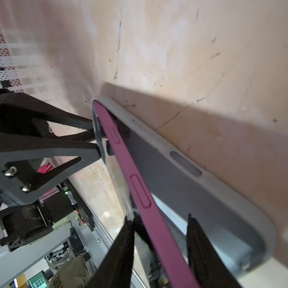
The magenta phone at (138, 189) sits 3.5 cm from the gripper's fingertips.
